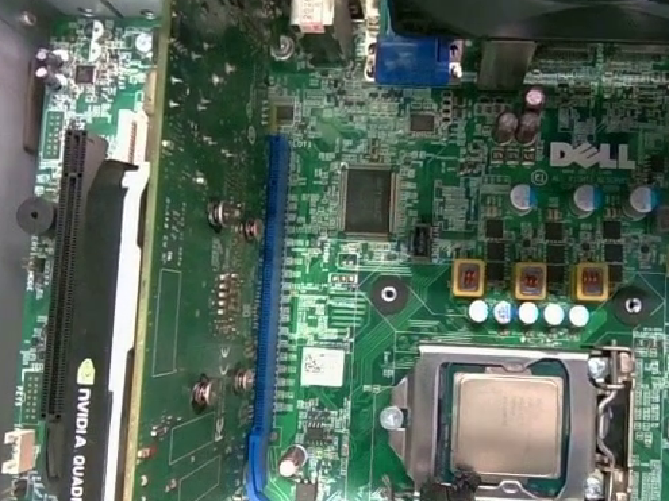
width of the cpu at (x=508, y=419): 3 centimeters.
the cpu at (x=508, y=419) / the metal-framed socket at (x=603, y=426) distance: 3 centimeters.
the cpu at (x=508, y=419) or the graphics card at (x=80, y=359) farther away: The cpu.
